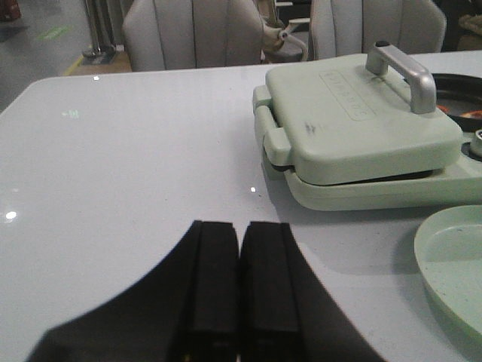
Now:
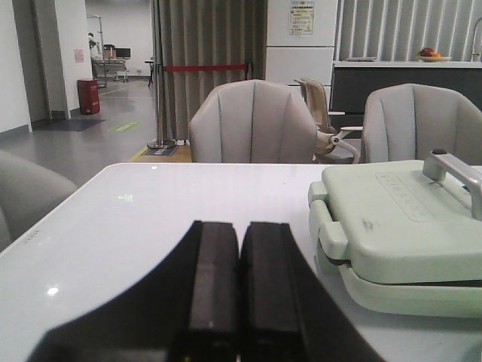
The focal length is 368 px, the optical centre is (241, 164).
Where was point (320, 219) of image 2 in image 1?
[264, 126]
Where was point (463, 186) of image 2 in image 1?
[404, 79]
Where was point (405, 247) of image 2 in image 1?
[346, 148]
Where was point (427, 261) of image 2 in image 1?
[366, 160]
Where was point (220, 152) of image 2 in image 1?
[162, 57]
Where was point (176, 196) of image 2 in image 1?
[114, 111]
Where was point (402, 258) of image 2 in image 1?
[343, 159]
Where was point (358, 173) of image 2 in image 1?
[301, 73]
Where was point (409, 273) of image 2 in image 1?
[349, 173]
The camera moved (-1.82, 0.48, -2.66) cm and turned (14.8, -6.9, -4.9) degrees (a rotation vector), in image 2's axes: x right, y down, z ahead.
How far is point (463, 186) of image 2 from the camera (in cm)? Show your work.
Match in image 1: (404, 79)
Lens distortion: small
Corrected for the turn = (404, 79) rotated by (-14.8, 6.9, 4.9) degrees = (459, 190)
Shift in x = 459 - 463 = -4 px, too small to triangulate
Depth ~ 46.3 cm
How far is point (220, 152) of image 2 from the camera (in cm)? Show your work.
Match in image 1: (162, 57)
Lens distortion: small
Corrected for the turn = (162, 57) rotated by (-14.8, 6.9, 4.9) degrees = (215, 152)
Shift in x = 215 - 220 = -5 px, too small to triangulate
Depth ~ 149.6 cm
